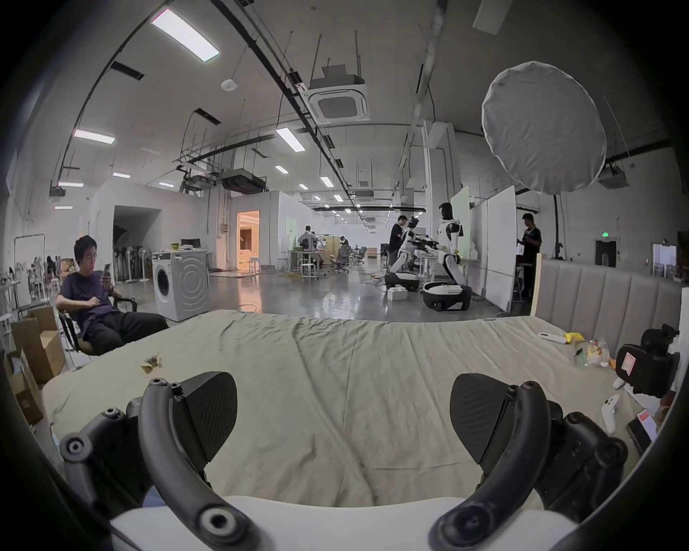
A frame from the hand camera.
**Which one's nearer, the point at (284, 182) or the point at (502, 320)? Answer in a sentence.**
I'd say the point at (502, 320).

**Is the point at (276, 399) farther from the camera than the point at (202, 127), or is it the other way around? Answer in a sentence.**
The point at (202, 127) is further away.

**In this picture, how far from the camera is the point at (451, 279)? Tell me briefly.**
Maybe 3.00 m.

**Work out how far the point at (474, 310) is from the camera's viewpoint. Answer in a sentence.**
It's 2.65 m away.

